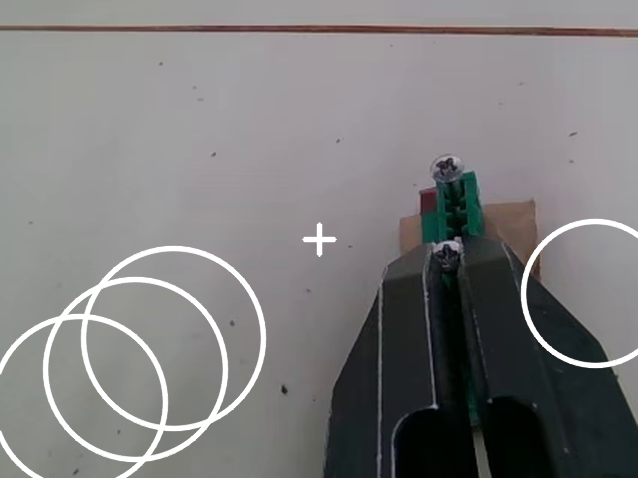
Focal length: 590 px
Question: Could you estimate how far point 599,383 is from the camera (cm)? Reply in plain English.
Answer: The depth is 6.2 cm.

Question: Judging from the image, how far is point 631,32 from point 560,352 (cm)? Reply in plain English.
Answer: Just about 12.2 cm.

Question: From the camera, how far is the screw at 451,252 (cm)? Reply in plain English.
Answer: I'd say 9.1 cm.

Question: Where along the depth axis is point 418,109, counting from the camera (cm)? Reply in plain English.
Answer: Looks like 15.5 cm.

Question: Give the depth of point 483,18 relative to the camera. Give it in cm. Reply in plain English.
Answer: 16.7 cm or so.

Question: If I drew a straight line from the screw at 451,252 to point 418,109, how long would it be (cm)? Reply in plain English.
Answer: It comes to 7.5 cm.

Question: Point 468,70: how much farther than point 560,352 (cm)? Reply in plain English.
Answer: By about 9.4 cm.

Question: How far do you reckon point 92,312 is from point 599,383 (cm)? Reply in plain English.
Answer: Somewhere around 12.4 cm.

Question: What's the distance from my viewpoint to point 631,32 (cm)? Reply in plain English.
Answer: I'd say 14.8 cm.

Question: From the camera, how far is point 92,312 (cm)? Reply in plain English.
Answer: Maybe 15.1 cm.

